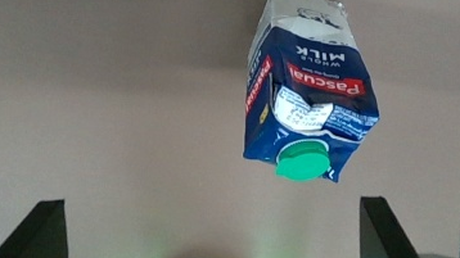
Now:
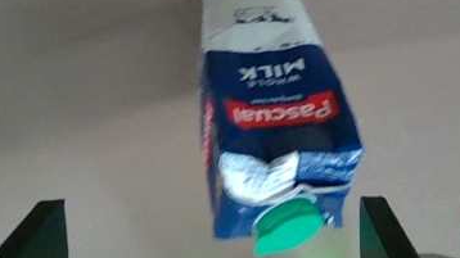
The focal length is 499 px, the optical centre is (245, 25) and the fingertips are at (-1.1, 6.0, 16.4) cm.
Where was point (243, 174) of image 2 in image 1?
[292, 105]
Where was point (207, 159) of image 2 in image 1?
[251, 103]
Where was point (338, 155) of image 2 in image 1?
[360, 117]
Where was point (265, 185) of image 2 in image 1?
[304, 118]
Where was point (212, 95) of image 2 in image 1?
[274, 54]
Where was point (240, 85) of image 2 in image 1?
[296, 55]
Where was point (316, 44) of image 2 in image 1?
[355, 49]
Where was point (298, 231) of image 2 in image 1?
[311, 166]
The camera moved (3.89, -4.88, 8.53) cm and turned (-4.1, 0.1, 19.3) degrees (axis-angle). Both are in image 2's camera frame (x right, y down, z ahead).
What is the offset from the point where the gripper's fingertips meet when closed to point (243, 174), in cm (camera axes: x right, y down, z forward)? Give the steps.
Same point in image 1: (292, 105)
Lens distortion: small
Corrected for the turn = (292, 105) rotated by (4.1, -0.1, -19.3) degrees = (308, 50)
Parallax in y = 50 - 174 = -124 px
Pixels from centre = 50 - 25 = 25 px
Depth = (focal length * move down - pixels from centre * move ahead) / parallax = (499 * (-4.88) - 25 * 8.53) / (-124) = (-2435.12 - 213.25) / (-124) = -2648.37 / (-124) = 21.4 cm
Right of the camera = (x - centre x) * depth / focal length = (243 - 245) * 21.4 / 499 = -0.1 cm
Down from the camera = (y - centre y) * depth / focal length = (174 - 25) * 21.4 / 499 = 6.4 cm
From the fingertips = (right, down, depth) - fingertips = (-0.1, 6.4, 21.4) - (-1.1, 6.0, 16.4) = (1.0, 0.4, 5.0) cm
Between the fingers? no
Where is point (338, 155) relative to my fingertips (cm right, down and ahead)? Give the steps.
Same point in image 1: (360, 117)
Lens distortion: small
Corrected for the turn = (360, 117) rotated by (4.1, -0.1, -19.3) degrees = (376, 39)
Parallax in y = 39 - 155 = -116 px
Pixels from centre = 39 - 25 = 14 px
Depth = (focal length * move down - pixels from centre * move ahead) / parallax = (499 * (-4.88) - 14 * 8.53) / (-116) = (-2435.12 - 119.42) / (-116) = -2554.54 / (-116) = 22.0 cm
Right of the camera = (x - centre x) * depth / focal length = (338 - 245) * 22.0 / 499 = 4.1 cm
Down from the camera = (y - centre y) * depth / focal length = (155 - 25) * 22.0 / 499 = 5.7 cm
From the fingertips = (right, down, depth) - fingertips = (4.1, 5.7, 22.0) - (-1.1, 6.0, 16.4) = (5.2, -0.3, 5.6) cm
Between the fingers? no
